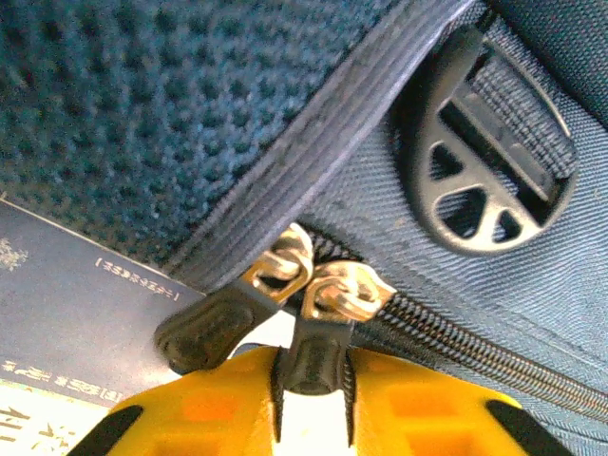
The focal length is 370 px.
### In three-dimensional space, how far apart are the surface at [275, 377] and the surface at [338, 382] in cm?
About 1.4 cm apart.

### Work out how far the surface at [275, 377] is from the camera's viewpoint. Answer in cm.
About 8.0 cm from the camera.

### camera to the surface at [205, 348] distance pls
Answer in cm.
The depth is 7.1 cm.

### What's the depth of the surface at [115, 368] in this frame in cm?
Maybe 19.8 cm.

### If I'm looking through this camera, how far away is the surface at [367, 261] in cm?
It's 6.8 cm away.

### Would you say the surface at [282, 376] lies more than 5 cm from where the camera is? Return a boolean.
true

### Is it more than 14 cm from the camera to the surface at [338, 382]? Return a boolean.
false

